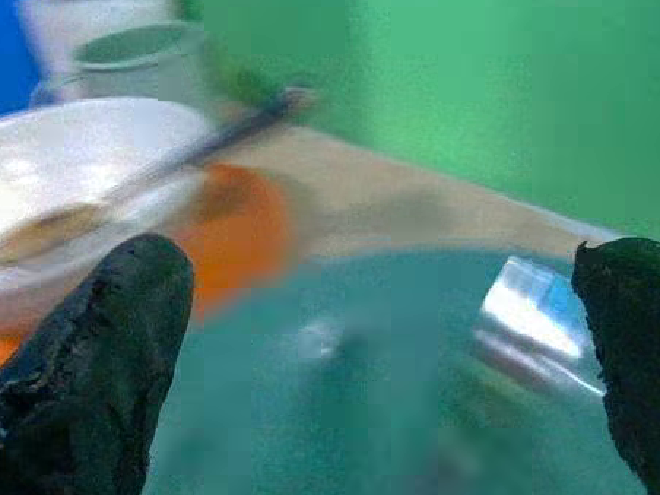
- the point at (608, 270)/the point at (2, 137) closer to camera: The point at (608, 270)
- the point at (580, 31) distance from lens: 246 mm
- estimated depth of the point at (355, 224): 299 mm
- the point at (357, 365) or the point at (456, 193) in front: The point at (357, 365)
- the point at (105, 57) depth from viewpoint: 360 mm
